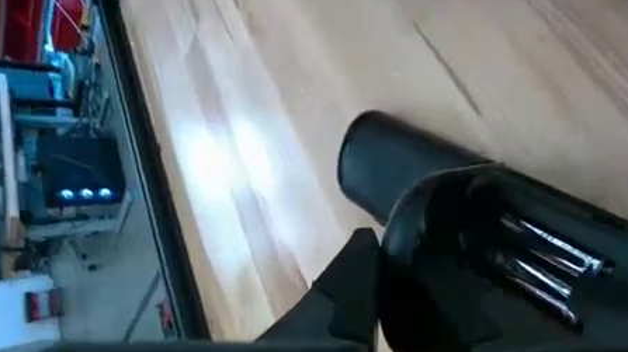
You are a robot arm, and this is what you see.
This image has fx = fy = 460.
quick q: pixel x=562, y=157 farther from cam than pixel x=325, y=306? Yes.
Give me the direct distance from pixel x=602, y=104 to pixel x=325, y=306. I need it in centimetres. No need to be exact. Digits only. 11
Give me the depth of pixel x=537, y=226. I need it in centimetres. No need to be exact. Digits only. 14
